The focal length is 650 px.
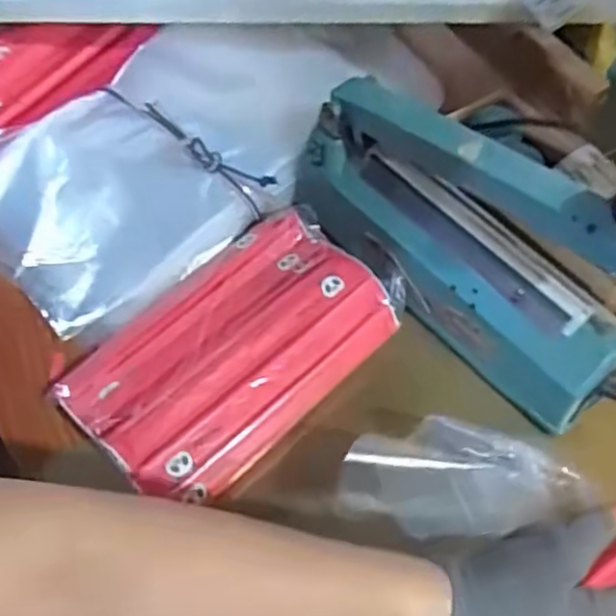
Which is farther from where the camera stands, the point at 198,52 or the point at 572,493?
the point at 198,52

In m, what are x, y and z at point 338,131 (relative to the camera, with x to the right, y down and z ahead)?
(0.024, -0.130, 0.527)

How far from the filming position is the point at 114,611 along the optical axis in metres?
0.283

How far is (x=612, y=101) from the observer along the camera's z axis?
1529 mm

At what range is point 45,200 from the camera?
0.561 meters

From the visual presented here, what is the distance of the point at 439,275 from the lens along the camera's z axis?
48.8 centimetres

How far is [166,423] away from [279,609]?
0.186m

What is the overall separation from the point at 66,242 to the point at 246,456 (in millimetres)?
241

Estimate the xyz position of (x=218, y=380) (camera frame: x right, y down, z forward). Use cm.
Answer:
(-6.6, 5.6, 47.0)

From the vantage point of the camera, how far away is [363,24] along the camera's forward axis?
1.897 feet

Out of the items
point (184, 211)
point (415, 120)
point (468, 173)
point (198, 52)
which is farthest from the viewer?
point (198, 52)

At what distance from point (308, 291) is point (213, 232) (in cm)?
10.1

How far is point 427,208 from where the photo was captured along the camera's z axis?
0.499 m

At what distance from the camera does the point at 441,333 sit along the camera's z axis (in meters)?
0.515

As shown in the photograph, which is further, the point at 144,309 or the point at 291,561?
the point at 144,309

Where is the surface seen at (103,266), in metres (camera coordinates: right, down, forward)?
(-0.165, -0.029, 0.535)

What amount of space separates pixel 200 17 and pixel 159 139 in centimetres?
10.4

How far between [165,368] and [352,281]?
0.158m

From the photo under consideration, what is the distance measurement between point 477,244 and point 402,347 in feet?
0.339

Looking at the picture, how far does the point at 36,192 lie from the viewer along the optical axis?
1.860 ft

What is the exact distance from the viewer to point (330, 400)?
1.702 feet

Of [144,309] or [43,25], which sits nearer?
[144,309]

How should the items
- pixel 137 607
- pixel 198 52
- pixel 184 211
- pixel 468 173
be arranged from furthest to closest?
pixel 198 52 > pixel 184 211 > pixel 468 173 > pixel 137 607
